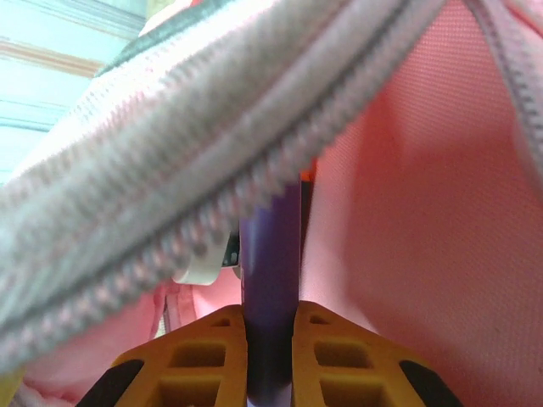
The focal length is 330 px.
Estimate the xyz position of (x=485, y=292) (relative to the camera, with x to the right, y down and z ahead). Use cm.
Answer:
(4.8, 2.0, 7.4)

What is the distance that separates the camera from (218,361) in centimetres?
6.3

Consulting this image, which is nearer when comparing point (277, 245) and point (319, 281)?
point (277, 245)

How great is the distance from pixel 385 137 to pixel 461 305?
4.9cm

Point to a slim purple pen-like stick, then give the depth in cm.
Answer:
(271, 255), 7.7 cm

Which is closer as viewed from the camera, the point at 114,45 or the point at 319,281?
the point at 319,281

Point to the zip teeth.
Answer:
(227, 203)

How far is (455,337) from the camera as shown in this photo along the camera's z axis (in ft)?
0.261

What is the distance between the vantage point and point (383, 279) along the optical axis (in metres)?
0.096

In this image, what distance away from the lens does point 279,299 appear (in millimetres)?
78

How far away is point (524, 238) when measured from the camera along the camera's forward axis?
0.224ft

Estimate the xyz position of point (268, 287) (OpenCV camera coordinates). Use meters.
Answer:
(-0.001, 0.020, 0.078)

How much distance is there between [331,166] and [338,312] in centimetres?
4.9

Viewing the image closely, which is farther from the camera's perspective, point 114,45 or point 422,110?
point 114,45

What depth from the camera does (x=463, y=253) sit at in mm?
78

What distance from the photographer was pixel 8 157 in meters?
0.490

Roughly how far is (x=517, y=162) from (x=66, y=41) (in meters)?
0.621

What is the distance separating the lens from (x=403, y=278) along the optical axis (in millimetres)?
91

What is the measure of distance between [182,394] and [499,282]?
0.070m
